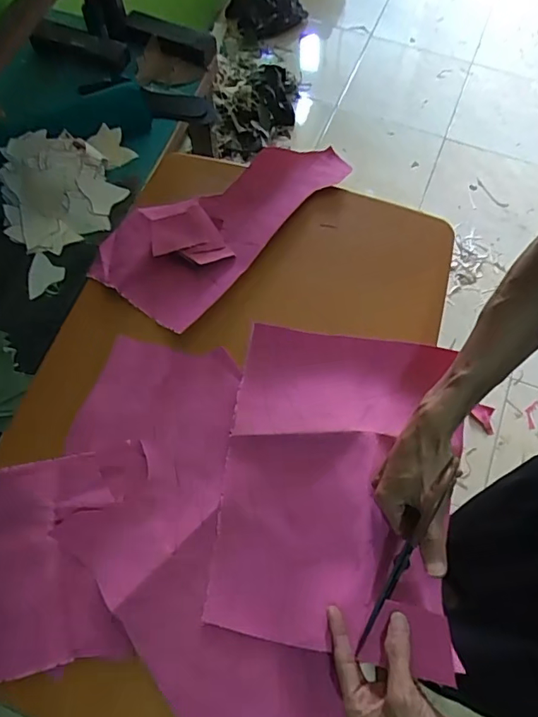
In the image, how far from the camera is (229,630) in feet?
1.72

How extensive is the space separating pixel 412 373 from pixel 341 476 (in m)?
0.17

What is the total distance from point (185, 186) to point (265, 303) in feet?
0.95

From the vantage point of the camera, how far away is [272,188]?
748 millimetres

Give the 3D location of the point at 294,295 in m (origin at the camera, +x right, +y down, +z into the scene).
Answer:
(0.037, -0.091, 0.720)

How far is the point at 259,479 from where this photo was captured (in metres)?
0.58

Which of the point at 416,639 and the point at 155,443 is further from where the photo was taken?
the point at 155,443

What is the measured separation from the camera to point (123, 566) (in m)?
0.54

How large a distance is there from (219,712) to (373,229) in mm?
634

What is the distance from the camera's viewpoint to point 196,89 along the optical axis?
1012 mm

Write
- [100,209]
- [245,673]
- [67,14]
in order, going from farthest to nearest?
[67,14]
[100,209]
[245,673]

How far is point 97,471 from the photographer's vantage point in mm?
593

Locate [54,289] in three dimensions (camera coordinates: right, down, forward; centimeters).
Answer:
(-35.0, -11.3, 81.2)

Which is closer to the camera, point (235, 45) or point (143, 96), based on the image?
point (143, 96)

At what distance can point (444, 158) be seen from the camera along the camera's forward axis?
171.6 centimetres

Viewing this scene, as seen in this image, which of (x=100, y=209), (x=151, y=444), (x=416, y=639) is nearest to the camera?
(x=416, y=639)

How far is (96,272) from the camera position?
0.72 m

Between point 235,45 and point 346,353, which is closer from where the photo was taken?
point 346,353

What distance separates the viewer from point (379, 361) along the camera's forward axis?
64.2cm

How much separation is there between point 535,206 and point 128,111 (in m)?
1.35

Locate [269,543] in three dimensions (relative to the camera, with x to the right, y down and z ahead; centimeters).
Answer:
(0.0, 20.3, 54.7)

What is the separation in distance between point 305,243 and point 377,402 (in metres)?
0.26
